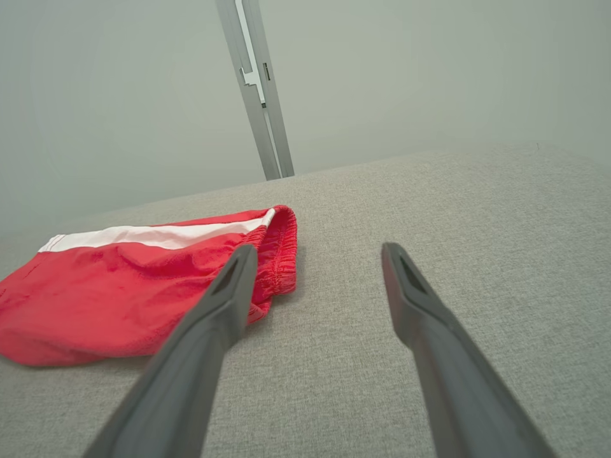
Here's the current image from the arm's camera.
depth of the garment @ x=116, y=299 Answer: roughly 265 mm
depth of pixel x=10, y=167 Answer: roughly 749 mm
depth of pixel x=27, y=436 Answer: roughly 200 mm
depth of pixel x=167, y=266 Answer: roughly 267 mm
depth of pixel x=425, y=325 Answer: roughly 77 mm
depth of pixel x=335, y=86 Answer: roughly 691 mm
